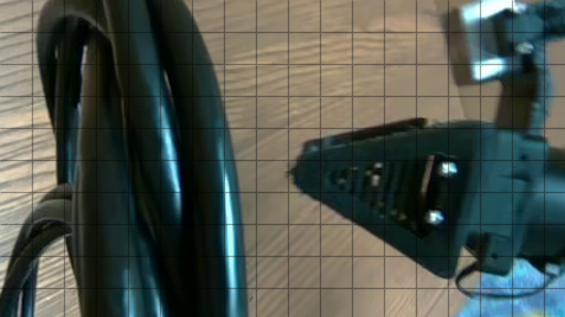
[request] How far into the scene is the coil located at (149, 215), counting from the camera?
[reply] Roughly 6.3 centimeters from the viewpoint.
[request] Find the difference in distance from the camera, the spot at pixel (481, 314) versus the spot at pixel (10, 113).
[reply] 71.9 centimeters, approximately.
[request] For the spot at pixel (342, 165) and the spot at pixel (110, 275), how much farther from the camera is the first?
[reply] by 18.2 centimeters
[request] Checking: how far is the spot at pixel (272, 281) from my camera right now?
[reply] I'd say 46.5 centimeters.
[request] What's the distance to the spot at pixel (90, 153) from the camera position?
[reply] 6.3 centimeters.
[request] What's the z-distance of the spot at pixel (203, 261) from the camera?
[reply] Approximately 6.3 centimeters.
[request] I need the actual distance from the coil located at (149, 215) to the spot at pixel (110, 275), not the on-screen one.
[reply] I get 0.9 centimeters.
